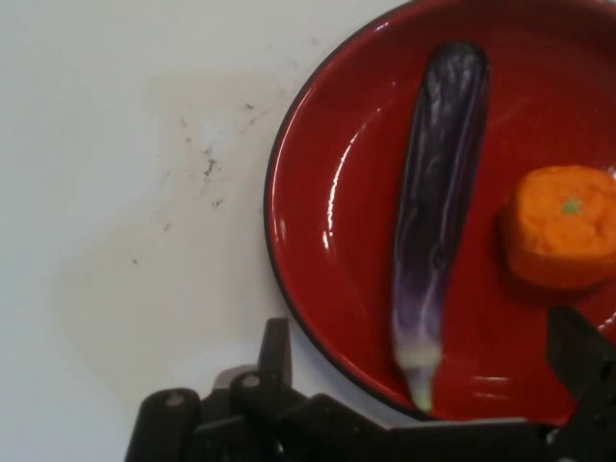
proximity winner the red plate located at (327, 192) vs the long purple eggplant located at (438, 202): the long purple eggplant
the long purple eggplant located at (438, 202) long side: 18.2 centimeters
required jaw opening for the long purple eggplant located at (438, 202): 3.5 centimeters
